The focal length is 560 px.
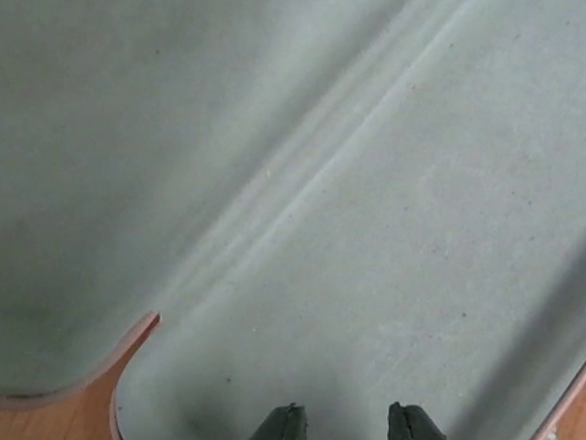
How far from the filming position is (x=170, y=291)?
12.3 cm

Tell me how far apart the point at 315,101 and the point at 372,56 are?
0.018 m

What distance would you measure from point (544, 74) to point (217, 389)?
10.0cm

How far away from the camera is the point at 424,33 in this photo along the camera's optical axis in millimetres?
131

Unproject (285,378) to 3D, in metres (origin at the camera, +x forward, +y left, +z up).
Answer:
(0.115, 0.001, -0.033)

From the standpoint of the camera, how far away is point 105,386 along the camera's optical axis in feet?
0.395

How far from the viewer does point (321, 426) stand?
4.39 inches

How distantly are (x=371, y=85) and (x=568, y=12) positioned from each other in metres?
0.050

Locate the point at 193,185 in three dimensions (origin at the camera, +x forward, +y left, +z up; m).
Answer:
(0.128, 0.022, 0.008)

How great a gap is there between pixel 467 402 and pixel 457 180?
47mm

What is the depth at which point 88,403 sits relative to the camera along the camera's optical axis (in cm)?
12.0

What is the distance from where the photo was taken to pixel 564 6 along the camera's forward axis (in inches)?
5.02

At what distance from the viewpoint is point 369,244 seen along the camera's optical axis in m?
0.118

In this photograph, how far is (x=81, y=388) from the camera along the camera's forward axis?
0.396ft

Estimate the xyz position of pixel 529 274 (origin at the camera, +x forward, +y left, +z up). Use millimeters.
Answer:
(113, -50, -12)

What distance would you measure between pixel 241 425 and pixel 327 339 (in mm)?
24

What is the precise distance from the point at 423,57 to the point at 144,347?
9.1cm

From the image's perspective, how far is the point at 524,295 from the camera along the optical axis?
4.43 inches
